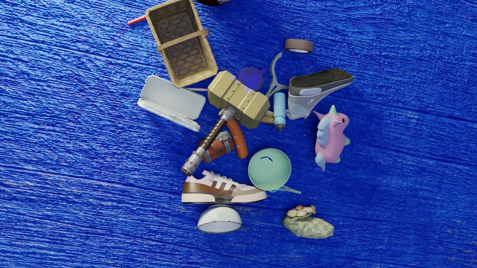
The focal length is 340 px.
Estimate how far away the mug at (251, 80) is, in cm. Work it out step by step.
Opposite edges: (236, 77), (263, 77)
True span parallel to the image plane ≈ 8.9 cm
Span in pixels = 263 - 236 = 27 px
Depth = focal length * true span / span in pixels = 340 * 8.9 / 27 = 112.1 cm
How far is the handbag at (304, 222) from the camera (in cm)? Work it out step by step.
Opposite edges: (282, 225), (332, 225)
True span parallel to the image plane ≈ 18.2 cm
Span in pixels = 332 - 282 = 50 px
Depth = focal length * true span / span in pixels = 340 * 18.2 / 50 = 123.8 cm
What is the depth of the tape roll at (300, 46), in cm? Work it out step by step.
Opposite edges: (285, 43), (313, 47)
True span parallel to the image plane ≈ 9.6 cm
Span in pixels = sqrt((313 - 285)^2 + (47 - 43)^2) = 28 px
Depth = focal length * true span / span in pixels = 340 * 9.6 / 28 = 116.6 cm
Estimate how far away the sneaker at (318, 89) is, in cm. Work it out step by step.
Opposite edges: (287, 117), (345, 71)
True span parallel to the image plane ≈ 25.9 cm
Span in pixels = sqrt((345 - 287)^2 + (117 - 71)^2) = 74 px
Depth = focal length * true span / span in pixels = 340 * 25.9 / 74 = 119.0 cm
